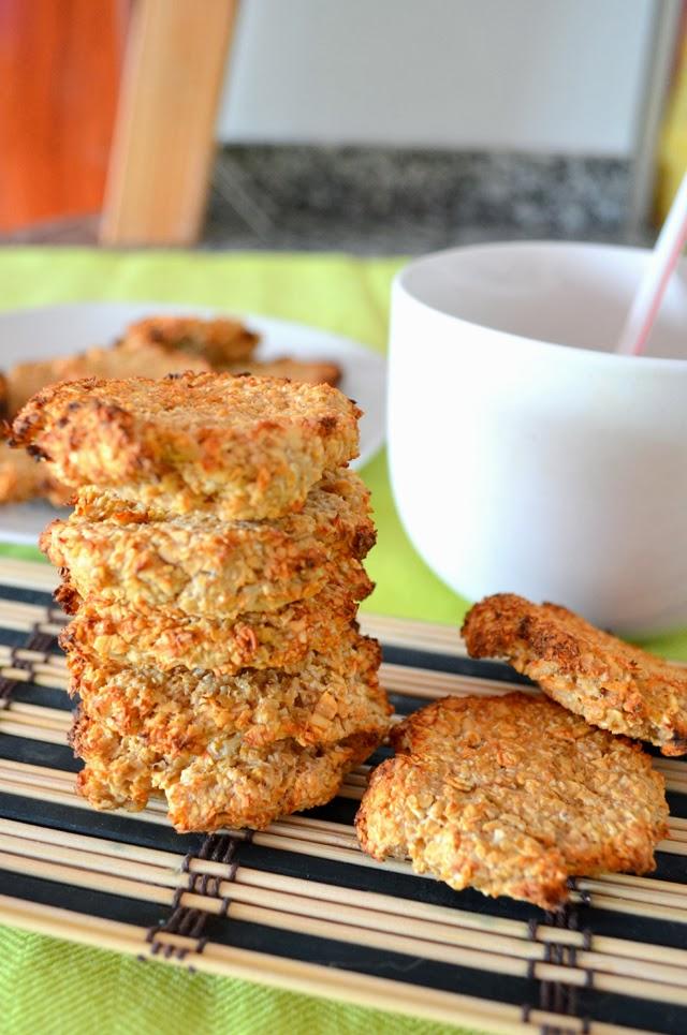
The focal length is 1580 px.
Prompt: Actual length of the cookie on bamboo mat at <192, 441>, please. (in centimetres)
Response: 6.5 cm

Prompt: Tell me how long the stack of cookies is, end to end. (in centimetres)
Response: 9.0 cm

Prompt: Tell me how wide the stack of cookies is. (in centimetres)
Response: 5.8 cm

Prompt: Distance of the cookie on bamboo mat at <192, 441> relative to the stack of cookies at <213, 592> in centimetres?
Response: 2.9 cm

